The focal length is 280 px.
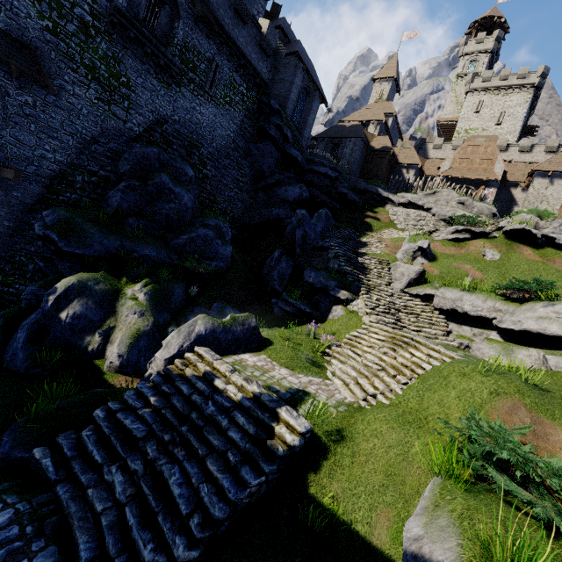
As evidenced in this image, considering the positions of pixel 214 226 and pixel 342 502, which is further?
pixel 214 226

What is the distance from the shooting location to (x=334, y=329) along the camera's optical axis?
1355cm

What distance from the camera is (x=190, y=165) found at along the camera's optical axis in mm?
20078

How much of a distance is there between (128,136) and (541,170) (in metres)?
38.6

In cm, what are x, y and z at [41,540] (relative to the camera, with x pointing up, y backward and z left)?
(-392, -425, 362)

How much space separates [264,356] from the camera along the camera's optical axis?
952 cm

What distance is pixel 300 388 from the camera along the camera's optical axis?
25.3 ft

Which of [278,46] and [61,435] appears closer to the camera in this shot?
[61,435]

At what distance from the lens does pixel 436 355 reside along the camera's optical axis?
29.6ft

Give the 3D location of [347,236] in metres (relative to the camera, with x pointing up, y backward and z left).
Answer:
(3.47, -21.98, -5.19)

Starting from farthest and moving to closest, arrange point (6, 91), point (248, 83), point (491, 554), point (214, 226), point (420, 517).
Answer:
point (248, 83), point (214, 226), point (6, 91), point (420, 517), point (491, 554)

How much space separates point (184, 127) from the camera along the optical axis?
19.3 m

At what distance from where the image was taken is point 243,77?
72.9 ft

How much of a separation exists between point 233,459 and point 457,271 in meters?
17.1

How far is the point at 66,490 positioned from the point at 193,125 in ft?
69.4

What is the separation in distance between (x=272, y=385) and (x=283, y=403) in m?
0.96

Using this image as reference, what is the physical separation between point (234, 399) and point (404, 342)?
272 inches

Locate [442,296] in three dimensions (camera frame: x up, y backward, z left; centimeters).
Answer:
(-74, -1350, -774)

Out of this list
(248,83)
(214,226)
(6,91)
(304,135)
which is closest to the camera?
(6,91)

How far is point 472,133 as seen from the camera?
51312 mm

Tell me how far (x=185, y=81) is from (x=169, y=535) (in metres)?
22.8

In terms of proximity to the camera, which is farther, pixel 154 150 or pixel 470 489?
pixel 154 150

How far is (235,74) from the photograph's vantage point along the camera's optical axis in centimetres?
2155
